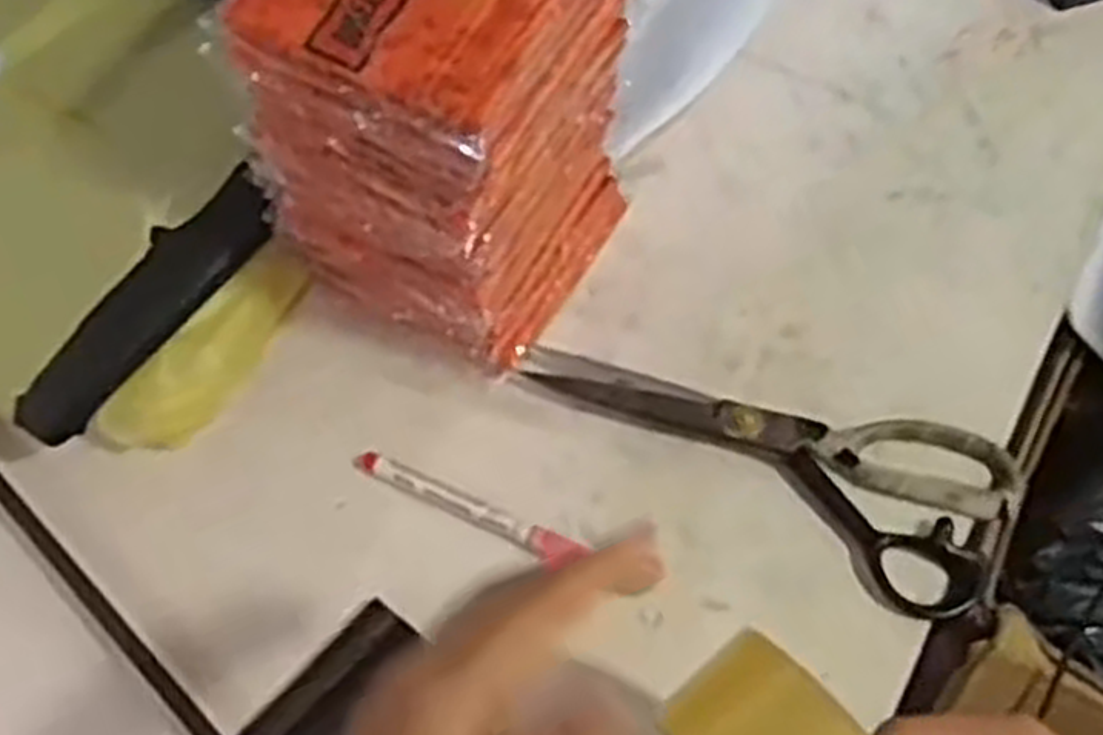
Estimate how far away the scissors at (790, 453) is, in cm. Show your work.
Opposite edges: (513, 372), (1007, 524)
True size parallel to the image plane ≈ 26.2 cm
Apparent size = √((1007 - 513)² + (524 - 372)²) = 517 px
Focal length ≈ 1210 px
Distance from the camera = focal length · true size / apparent size = 1210 · 26.2 / 517 = 61.3 cm
